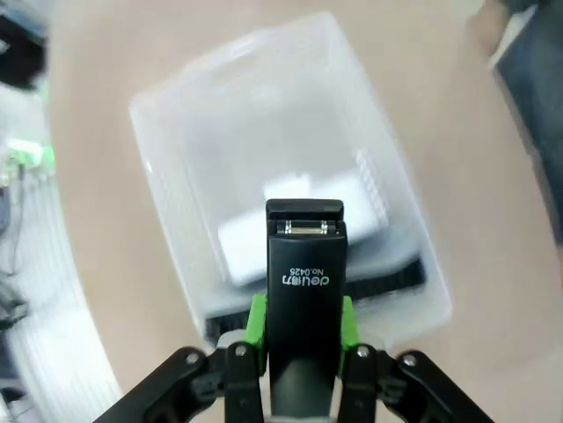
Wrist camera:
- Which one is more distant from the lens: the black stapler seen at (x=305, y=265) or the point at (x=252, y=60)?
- That's the point at (x=252, y=60).
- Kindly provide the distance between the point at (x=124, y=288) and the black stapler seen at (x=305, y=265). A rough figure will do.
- Looks like 34 cm.
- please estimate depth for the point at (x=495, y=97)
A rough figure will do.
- Depth: 27 cm.
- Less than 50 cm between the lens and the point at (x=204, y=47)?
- yep
